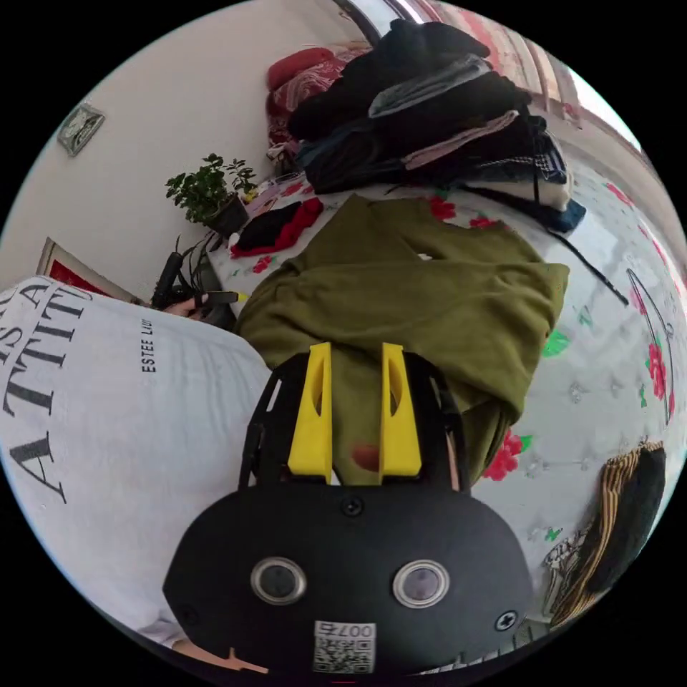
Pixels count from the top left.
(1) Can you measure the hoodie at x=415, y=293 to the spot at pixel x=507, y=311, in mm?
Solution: 185mm
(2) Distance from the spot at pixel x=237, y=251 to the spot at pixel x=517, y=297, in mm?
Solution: 994mm
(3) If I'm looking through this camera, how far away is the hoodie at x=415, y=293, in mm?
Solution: 391mm
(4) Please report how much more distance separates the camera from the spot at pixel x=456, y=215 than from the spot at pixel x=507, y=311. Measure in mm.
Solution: 195mm
